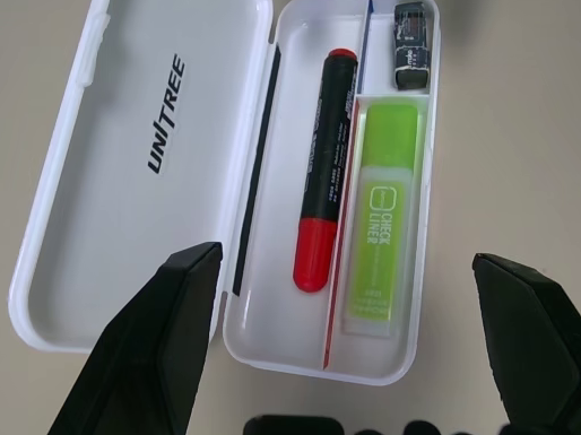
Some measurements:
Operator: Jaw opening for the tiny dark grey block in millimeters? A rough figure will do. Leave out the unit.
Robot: 16
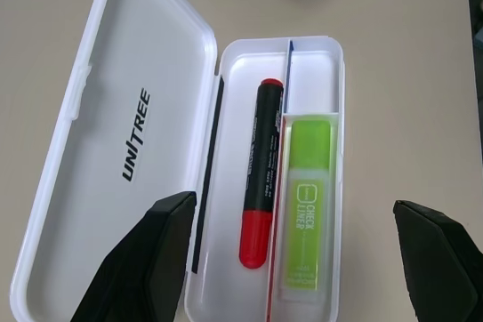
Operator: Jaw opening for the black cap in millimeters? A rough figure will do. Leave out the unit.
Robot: 18
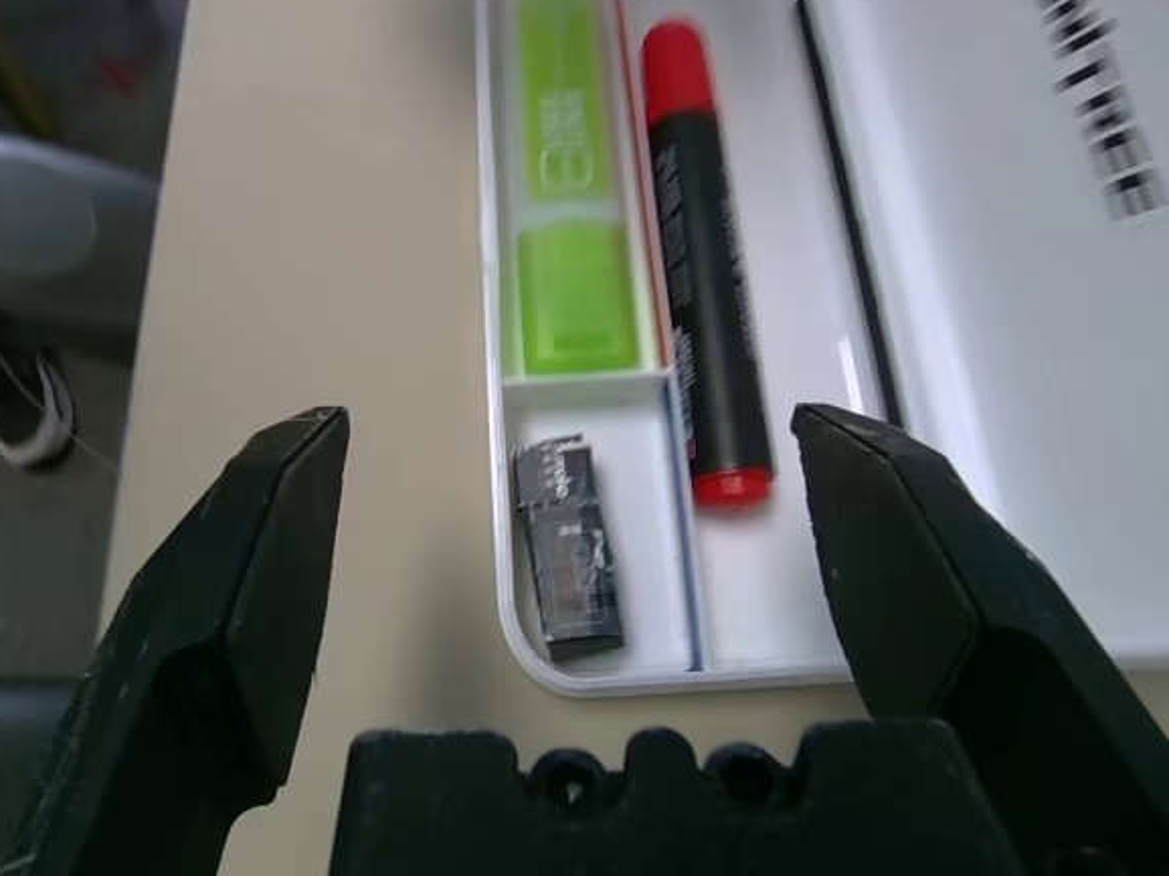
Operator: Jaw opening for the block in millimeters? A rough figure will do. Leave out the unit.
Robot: 15
